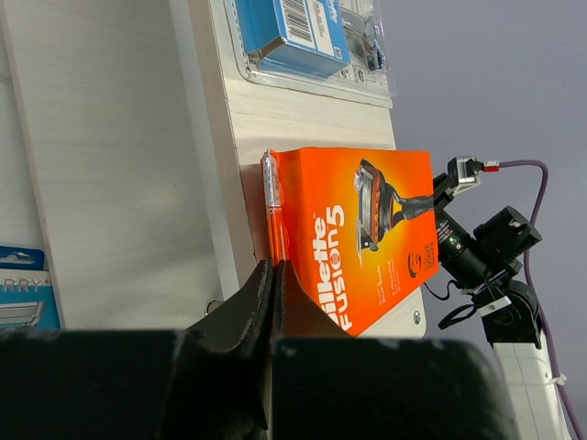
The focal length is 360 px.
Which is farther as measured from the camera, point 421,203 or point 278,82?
point 421,203

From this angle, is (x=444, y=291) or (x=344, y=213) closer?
(x=344, y=213)

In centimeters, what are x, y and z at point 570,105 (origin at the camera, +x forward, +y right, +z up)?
(63.5, 49.6, 21.1)

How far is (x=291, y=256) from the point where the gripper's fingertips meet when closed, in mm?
14

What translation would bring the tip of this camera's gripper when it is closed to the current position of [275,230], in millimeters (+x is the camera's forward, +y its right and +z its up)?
(4, -2, 14)

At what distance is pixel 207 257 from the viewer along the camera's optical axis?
1.627 ft

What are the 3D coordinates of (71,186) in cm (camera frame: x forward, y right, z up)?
(37.4, -23.0, 3.9)

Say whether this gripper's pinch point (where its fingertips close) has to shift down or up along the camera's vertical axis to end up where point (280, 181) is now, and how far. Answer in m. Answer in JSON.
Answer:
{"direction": "up", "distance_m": 0.036}

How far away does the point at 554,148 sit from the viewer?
2.163 ft

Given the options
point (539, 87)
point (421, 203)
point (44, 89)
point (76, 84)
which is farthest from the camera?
point (539, 87)

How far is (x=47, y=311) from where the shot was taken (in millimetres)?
367

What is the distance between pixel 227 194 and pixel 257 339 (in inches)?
4.43

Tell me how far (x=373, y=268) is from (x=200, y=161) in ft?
1.198

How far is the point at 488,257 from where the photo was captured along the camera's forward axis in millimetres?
455

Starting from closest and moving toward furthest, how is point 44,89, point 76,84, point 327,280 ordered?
point 327,280
point 44,89
point 76,84

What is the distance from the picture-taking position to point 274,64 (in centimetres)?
19.2

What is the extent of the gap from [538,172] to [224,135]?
71.4 cm

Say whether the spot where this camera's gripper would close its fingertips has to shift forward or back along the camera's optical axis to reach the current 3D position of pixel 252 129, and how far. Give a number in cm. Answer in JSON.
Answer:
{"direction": "forward", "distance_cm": 3.3}

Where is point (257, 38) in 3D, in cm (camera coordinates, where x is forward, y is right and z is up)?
(18.2, -1.7, 9.4)

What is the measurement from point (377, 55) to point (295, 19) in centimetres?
12.5

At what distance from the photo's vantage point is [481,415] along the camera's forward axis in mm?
29

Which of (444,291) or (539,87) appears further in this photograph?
(444,291)

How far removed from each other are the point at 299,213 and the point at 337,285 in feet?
0.142

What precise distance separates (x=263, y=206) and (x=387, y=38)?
781 millimetres

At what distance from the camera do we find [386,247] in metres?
0.224

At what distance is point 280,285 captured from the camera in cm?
11.1

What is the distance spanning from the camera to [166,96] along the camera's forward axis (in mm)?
475
